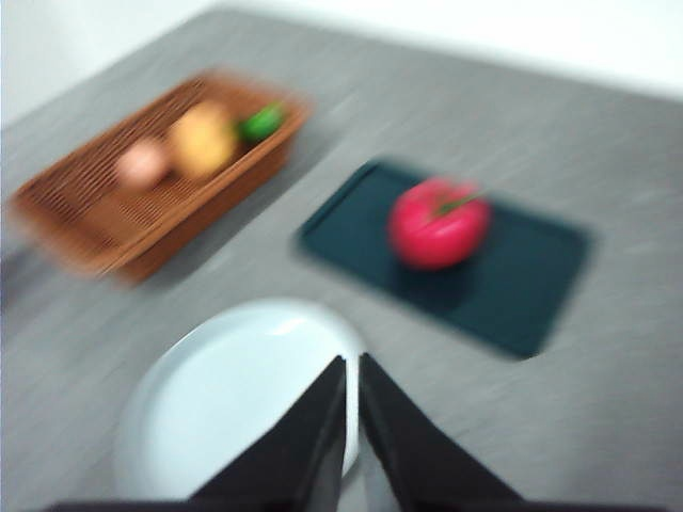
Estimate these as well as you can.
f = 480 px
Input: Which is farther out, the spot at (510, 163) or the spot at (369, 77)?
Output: The spot at (369, 77).
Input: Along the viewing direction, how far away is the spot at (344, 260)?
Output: 19 in.
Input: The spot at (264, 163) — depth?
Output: 21 in.
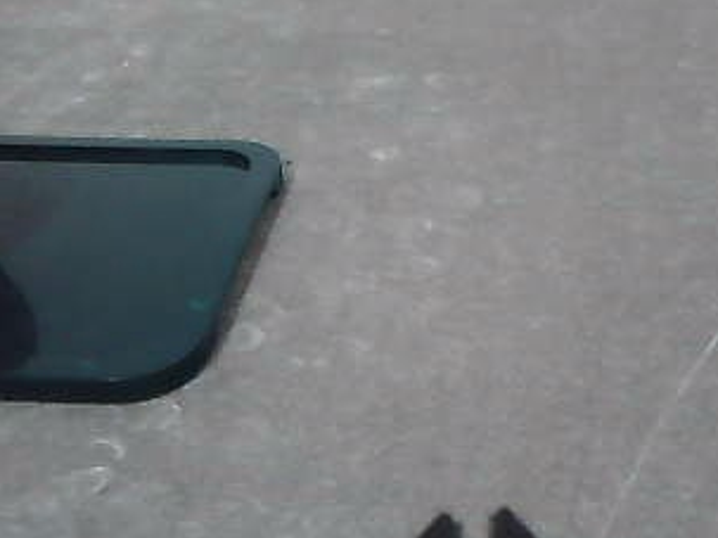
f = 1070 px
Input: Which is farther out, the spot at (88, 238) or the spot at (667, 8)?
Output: The spot at (667, 8).
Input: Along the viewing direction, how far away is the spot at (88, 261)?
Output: 15 in.
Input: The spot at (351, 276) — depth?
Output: 15 in.
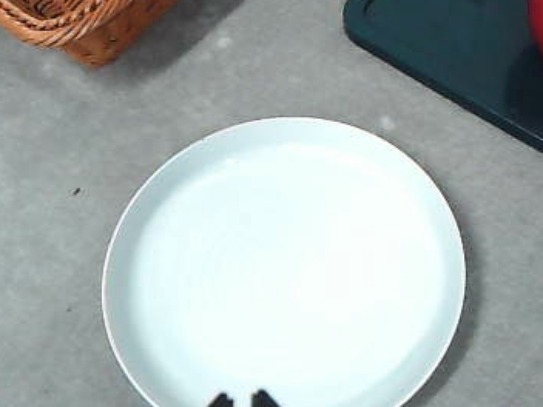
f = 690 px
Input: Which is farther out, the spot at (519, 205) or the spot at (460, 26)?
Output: The spot at (460, 26).
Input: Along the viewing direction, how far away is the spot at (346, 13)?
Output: 17 in.
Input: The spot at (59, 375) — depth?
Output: 14 in.
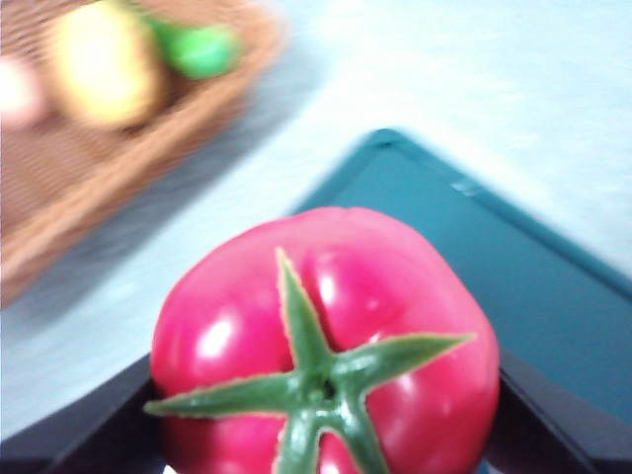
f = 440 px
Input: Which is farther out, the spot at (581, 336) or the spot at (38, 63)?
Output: The spot at (38, 63).
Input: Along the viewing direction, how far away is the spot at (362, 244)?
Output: 3 in.
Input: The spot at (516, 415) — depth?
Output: 3 in.
